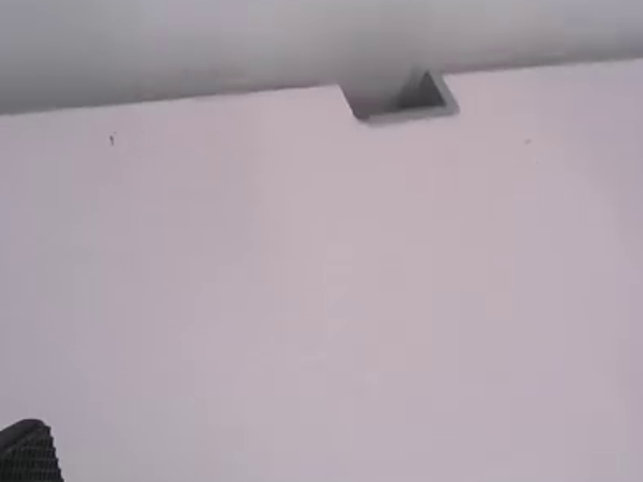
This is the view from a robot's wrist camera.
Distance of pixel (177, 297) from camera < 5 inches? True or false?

False

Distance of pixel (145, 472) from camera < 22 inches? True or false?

True

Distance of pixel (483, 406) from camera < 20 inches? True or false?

True

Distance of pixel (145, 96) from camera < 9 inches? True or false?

False

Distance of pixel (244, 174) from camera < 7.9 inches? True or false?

False

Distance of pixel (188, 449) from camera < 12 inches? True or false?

True

